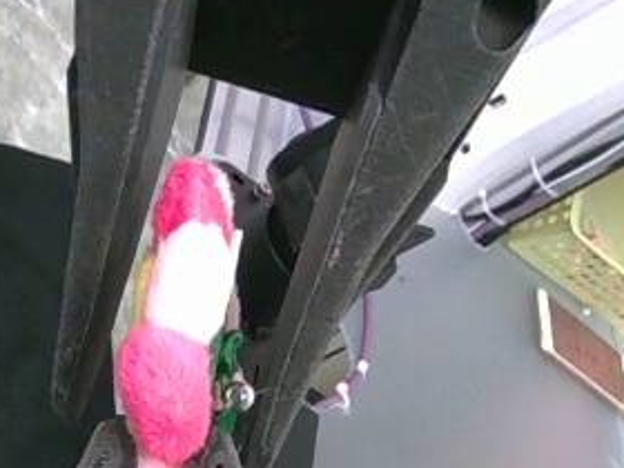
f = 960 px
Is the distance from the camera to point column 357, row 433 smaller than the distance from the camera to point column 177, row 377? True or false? False.
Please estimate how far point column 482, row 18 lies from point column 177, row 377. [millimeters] 67
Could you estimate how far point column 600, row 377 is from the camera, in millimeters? 940
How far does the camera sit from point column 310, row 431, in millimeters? 603
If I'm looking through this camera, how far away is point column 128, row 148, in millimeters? 141
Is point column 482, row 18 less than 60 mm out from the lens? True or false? False.
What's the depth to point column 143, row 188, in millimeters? 147
